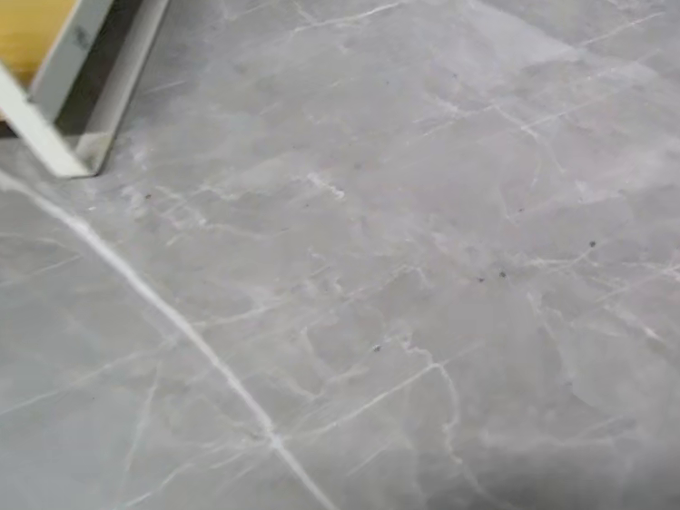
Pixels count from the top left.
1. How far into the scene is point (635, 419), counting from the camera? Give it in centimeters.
15.8 cm.
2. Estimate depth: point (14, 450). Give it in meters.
0.203 m.
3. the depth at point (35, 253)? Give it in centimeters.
24.9 cm.
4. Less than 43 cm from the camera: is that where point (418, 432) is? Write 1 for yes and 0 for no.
1
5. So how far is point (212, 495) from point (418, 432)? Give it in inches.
2.2 in.
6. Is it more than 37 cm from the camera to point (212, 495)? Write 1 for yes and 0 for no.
0
